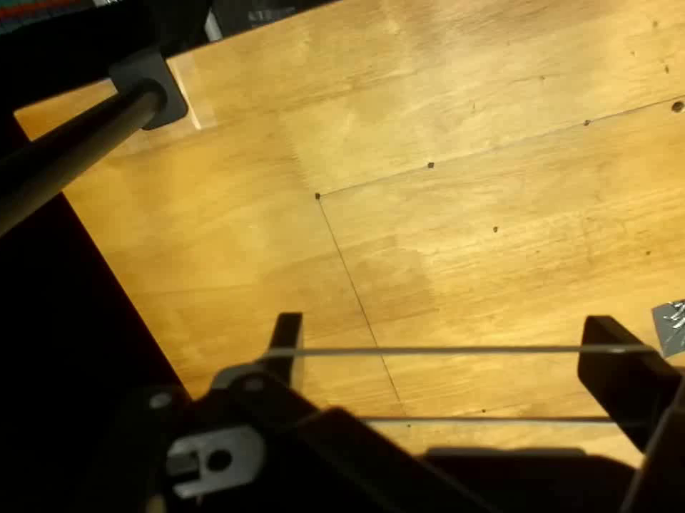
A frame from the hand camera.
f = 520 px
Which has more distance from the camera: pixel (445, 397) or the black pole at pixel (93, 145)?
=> Pixel (445, 397).
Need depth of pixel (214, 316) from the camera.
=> 55.3 cm.
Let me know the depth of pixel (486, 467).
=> 9.2 cm.
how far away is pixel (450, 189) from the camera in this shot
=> 46.3 cm.
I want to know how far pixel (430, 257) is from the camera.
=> 49.9 cm.
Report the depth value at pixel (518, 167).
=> 44.8 cm.
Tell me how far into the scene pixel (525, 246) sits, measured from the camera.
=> 48.4 cm.
